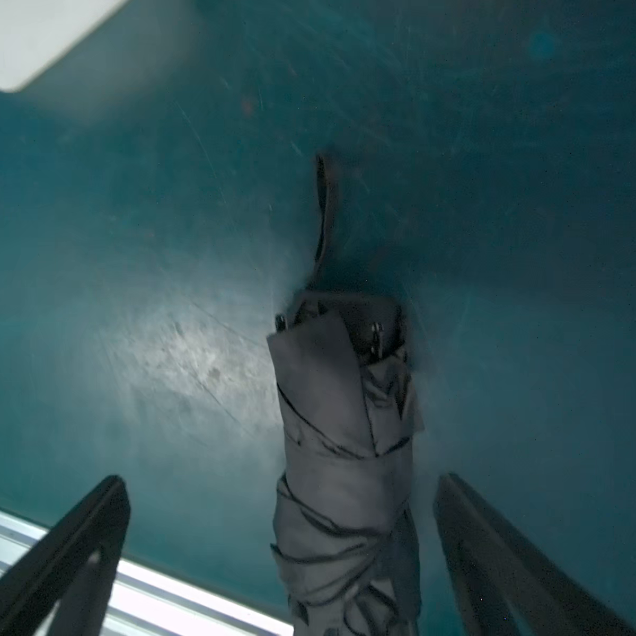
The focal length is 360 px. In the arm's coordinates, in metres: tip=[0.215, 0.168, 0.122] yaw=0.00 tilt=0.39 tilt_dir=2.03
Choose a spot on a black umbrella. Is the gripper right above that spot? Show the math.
Black umbrella: pixel (343, 430)
Where the gripper would land: (311, 415)
Error right in the image ≈ 0.014 m
Error up in the image ≈ -0.003 m
Image right, in the arm's axes = (cos(yaw), sin(yaw)) = (cos(0.00), sin(0.00)) = (1.000, 0.000)
Image up, in the arm's axes = (-sin(yaw), cos(yaw)) = (0.000, 1.000)
Move = error right · image right + error up · image up = 0.014 · (1.000, 0.000) + (-0.003) · (0.000, 1.000) = (0.014, -0.003) m
Goal = tip + move = (0.215, 0.168) + (0.014, -0.003) = (0.229, 0.165) m
Distance to move = √(0.014² + (-0.003)²) = 0.014 m
Lined up (within 0.02 m)? 0.014 < 0.02, so yes
